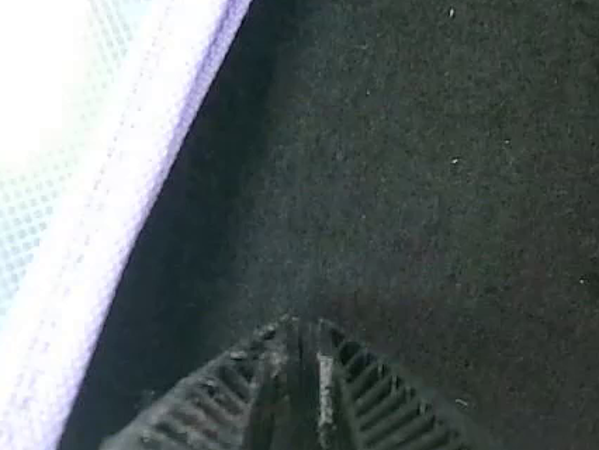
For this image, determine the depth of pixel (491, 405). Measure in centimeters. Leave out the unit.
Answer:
14.6
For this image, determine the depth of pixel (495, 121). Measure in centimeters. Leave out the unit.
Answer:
15.1
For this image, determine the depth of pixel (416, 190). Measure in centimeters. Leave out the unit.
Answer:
14.9
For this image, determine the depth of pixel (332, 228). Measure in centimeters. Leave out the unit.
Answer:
14.7
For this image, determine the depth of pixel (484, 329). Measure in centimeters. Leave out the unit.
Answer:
14.7
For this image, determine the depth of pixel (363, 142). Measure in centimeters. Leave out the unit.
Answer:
14.9
